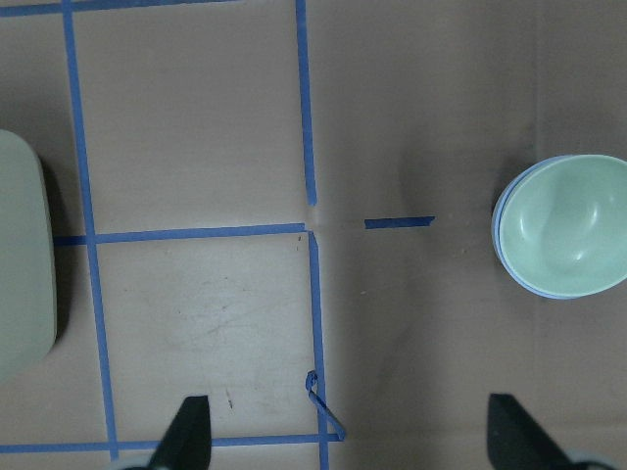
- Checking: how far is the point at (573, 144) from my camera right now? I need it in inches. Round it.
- 19 inches
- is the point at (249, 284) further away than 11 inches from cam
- yes
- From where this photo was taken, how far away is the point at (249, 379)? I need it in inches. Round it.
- 20 inches
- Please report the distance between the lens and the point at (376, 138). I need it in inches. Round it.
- 19 inches
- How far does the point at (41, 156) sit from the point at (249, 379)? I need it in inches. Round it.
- 13 inches
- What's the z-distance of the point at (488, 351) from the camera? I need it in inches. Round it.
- 20 inches
